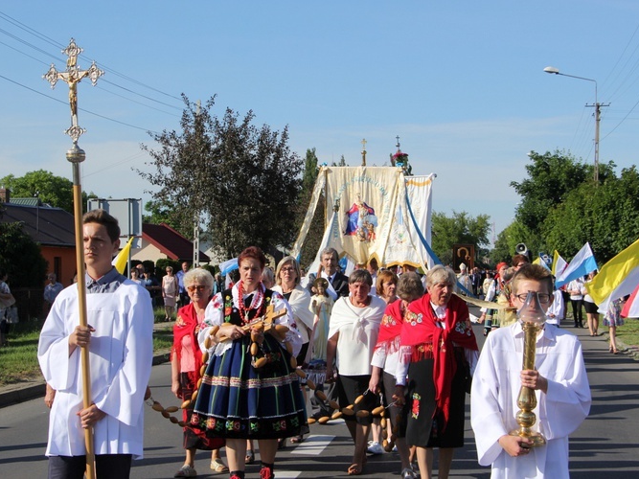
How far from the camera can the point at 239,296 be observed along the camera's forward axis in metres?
6.89

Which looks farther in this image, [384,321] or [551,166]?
[551,166]

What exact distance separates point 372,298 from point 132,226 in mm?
8461

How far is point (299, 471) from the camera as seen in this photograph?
7993mm

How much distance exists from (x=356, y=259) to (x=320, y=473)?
1563cm

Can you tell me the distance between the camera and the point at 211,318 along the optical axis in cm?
686

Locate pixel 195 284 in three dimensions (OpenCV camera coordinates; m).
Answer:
(-1.08, 0.39, 7.93)

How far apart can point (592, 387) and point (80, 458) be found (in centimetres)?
1067

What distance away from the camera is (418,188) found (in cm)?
2432

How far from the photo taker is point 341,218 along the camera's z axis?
2399cm

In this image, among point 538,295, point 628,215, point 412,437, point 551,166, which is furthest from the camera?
point 551,166

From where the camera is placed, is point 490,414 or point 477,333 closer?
point 490,414

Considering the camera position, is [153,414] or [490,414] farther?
[153,414]

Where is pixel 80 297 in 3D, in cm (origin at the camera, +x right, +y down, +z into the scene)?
(-114, 28, 436)

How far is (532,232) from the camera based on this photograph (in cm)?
6095

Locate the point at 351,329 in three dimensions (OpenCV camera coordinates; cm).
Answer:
(29, 82, 828)

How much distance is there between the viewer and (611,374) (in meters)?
15.3

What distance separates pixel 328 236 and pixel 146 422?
13.1 meters

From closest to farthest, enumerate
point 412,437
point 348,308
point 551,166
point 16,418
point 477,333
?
point 412,437 < point 348,308 < point 16,418 < point 477,333 < point 551,166

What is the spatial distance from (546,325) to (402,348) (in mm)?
2917

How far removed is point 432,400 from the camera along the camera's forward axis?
6.88 metres

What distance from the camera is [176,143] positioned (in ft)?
94.9

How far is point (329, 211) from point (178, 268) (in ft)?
86.6
